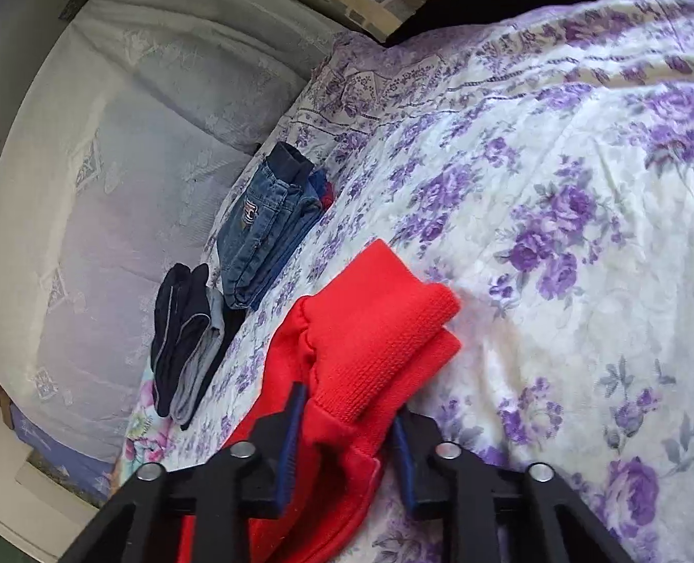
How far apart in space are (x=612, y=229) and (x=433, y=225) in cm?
10.7

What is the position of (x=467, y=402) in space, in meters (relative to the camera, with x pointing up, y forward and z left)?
(-0.038, 0.091, -0.039)

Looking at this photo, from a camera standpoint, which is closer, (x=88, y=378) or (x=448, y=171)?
(x=448, y=171)

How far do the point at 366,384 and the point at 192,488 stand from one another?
5.8cm

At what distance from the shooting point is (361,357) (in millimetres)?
94

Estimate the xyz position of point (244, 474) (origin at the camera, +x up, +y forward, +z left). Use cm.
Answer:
(-4.8, 6.5, 2.6)

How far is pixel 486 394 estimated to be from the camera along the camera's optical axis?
0.283 ft

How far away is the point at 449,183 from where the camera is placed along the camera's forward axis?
7.22 inches

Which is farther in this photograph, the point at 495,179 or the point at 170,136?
the point at 170,136

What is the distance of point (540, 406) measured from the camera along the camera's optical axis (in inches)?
2.64

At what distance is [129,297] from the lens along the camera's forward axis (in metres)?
0.847

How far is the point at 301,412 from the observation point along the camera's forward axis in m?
0.094

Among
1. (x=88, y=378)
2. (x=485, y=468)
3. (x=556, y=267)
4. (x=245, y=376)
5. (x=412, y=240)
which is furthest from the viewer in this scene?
(x=88, y=378)

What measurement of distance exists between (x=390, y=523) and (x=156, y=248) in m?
0.949

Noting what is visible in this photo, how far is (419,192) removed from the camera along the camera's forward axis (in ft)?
0.690

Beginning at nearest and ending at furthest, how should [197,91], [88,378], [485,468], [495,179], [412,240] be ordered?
[485,468] → [495,179] → [412,240] → [197,91] → [88,378]

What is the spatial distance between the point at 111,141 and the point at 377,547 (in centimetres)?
104.0

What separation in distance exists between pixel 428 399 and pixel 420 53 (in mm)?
575

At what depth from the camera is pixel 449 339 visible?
0.098 metres

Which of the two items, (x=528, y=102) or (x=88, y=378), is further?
(x=88, y=378)

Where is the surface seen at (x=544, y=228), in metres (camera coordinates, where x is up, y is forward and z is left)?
(0.021, 0.099, -0.072)

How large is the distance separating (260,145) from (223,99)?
170 mm

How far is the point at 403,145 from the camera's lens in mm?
310
